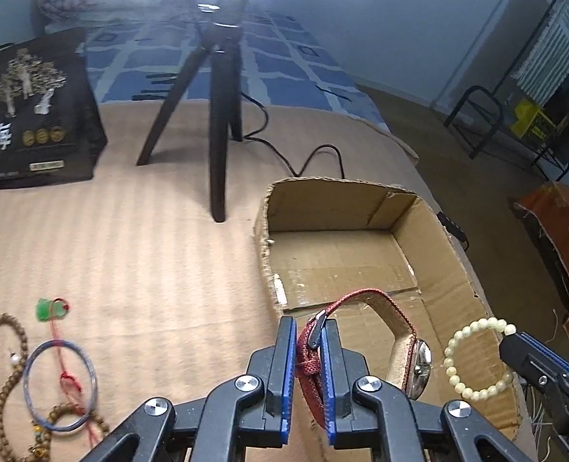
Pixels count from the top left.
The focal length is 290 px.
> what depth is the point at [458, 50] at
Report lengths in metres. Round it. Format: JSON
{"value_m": 1.4}
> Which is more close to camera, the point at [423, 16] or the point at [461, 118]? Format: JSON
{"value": "point at [423, 16]"}
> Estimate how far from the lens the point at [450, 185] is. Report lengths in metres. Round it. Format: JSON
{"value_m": 1.2}
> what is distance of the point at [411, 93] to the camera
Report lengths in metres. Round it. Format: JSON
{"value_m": 1.7}
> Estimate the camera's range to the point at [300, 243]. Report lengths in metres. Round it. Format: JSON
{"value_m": 0.3}
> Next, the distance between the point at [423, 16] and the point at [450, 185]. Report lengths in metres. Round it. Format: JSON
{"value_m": 1.1}
